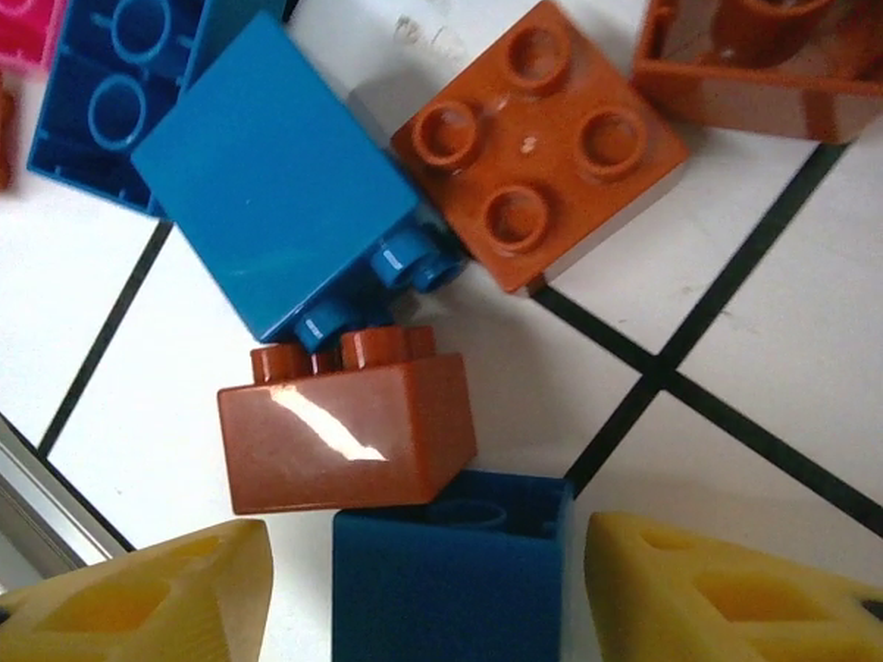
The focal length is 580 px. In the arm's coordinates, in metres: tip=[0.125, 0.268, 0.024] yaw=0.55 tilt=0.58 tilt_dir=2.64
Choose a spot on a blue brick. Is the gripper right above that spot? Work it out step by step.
Blue brick: at (450, 586)
Going straight down, the gripper lands at: (425, 547)
Gap right in the picture ≈ 0.008 m
Gap up in the picture ≈ 0.000 m
Picture right, in the arm's axes = (cos(yaw), sin(yaw)) = (cos(0.55), sin(0.55)) = (0.853, 0.523)
Picture up, in the arm's axes = (-sin(yaw), cos(yaw)) = (-0.523, 0.853)
Move = gap right × picture right + gap up × picture up = 0.008 × (0.853, 0.523) + 0.000 × (-0.523, 0.853) = (0.007, 0.004) m
New position = tip + move = (0.125, 0.268) + (0.007, 0.004) = (0.132, 0.272) m
Distance to move = √(0.007² + 0.004²) = 0.008 m
Lined up (within 0.02 m)? 0.008 < 0.02, so yes
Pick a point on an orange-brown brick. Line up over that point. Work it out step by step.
Orange-brown brick: at (347, 430)
Going straight down, the gripper lands at: (425, 547)
Gap right in the picture ≈ -0.006 m
Gap up in the picture ≈ 0.020 m
Picture right, in the arm's axes = (cos(yaw), sin(yaw)) = (cos(0.55), sin(0.55)) = (0.853, 0.523)
Picture up, in the arm's axes = (-sin(yaw), cos(yaw)) = (-0.523, 0.853)
Move = gap right × picture right + gap up × picture up = -0.006 × (0.853, 0.523) + 0.020 × (-0.523, 0.853) = (-0.016, 0.014) m
New position = tip + move = (0.125, 0.268) + (-0.016, 0.014) = (0.109, 0.282) m
Distance to move = √((-0.016)² + 0.014²) = 0.021 m
Lined up already (within 0.02 m)? 0.021 ≥ 0.02, so no
